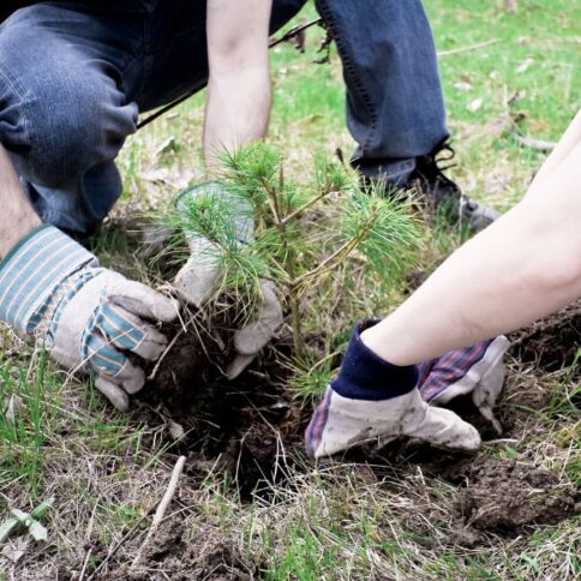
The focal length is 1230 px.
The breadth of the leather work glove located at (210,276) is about 0.4 feet.
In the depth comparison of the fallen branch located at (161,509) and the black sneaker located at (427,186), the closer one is the fallen branch.
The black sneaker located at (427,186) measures 0.3 feet across.
